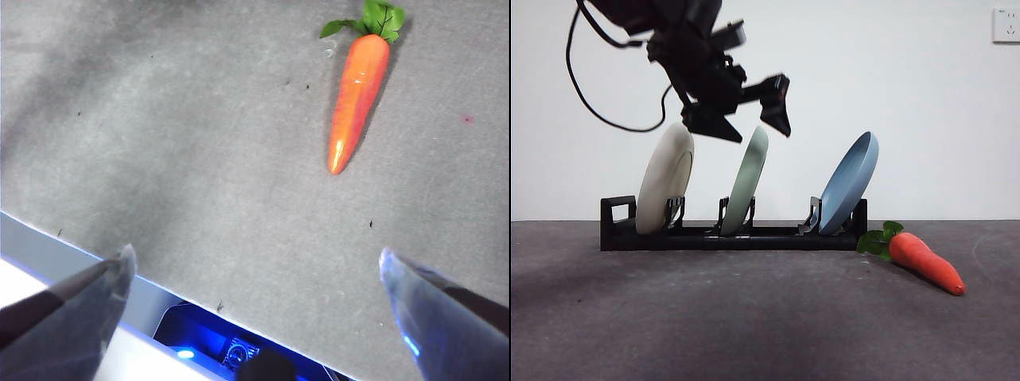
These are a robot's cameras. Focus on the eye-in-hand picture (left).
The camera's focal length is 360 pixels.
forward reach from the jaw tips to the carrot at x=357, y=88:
23.9 centimetres
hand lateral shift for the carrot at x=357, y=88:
9.3 centimetres to the right
